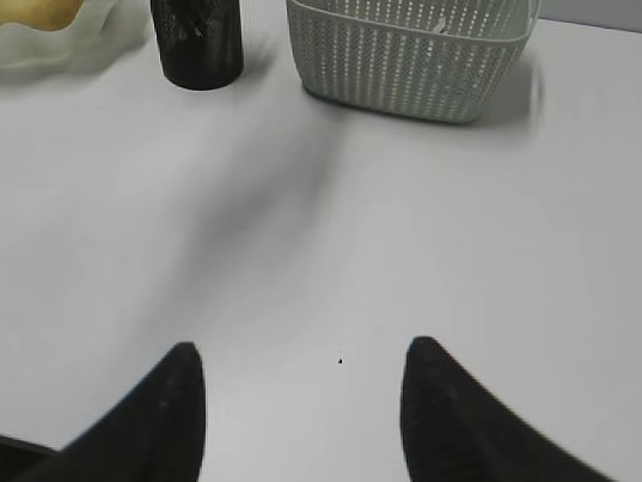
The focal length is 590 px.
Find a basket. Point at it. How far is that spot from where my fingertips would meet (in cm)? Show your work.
Where the fingertips would meet: at (306, 388), depth ≈ 12.1 cm
Basket: at (417, 59), depth ≈ 45.5 cm
Ahead = object depth − fingertip depth = 45.5 − 12.1 = 33.4 cm
Right of the fingertips ≈ 8.3 cm
Down from the fingertips ≈ -18.4 cm
Distance = √(ahead² + right² + down²) = √(33.4² + 8.3² + (-18.4)²) = 39.0 cm
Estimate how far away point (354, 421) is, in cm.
34.1
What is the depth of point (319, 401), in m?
0.35
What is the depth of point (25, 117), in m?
0.50
